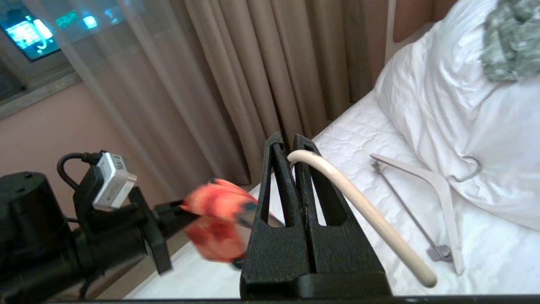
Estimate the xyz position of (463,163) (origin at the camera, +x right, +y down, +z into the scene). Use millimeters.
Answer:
(561, 28, 780)

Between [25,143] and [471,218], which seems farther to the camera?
[25,143]

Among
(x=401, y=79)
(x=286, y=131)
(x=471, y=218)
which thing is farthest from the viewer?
(x=286, y=131)

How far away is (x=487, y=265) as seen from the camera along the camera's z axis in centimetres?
65.4

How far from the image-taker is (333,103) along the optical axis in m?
2.040

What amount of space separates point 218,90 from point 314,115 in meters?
0.731

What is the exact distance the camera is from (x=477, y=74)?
71.6 cm

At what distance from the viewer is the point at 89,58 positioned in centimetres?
114.7

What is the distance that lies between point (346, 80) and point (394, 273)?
1.573 metres

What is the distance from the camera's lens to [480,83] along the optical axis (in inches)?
28.24

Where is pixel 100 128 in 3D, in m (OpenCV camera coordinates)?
(-0.824, -0.122, 1.308)

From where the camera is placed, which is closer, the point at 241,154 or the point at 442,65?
the point at 442,65

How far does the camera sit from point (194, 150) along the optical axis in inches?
64.24

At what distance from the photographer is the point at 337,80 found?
6.366ft

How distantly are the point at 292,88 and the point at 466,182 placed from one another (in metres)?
1.172

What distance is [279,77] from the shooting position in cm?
160.0

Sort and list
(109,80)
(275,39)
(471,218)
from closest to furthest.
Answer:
(471,218) < (109,80) < (275,39)

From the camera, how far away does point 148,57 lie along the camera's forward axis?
4.162ft

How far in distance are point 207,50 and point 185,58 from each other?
0.393 feet

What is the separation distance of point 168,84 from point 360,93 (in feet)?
4.697

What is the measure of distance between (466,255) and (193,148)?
1371mm

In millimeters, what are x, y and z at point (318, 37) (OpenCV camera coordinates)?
(308, -748, 1752)

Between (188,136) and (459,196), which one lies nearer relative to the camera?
(459,196)
